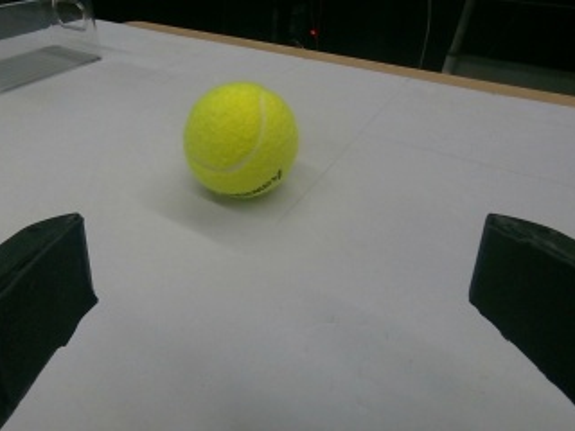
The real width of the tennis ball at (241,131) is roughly 6 cm.
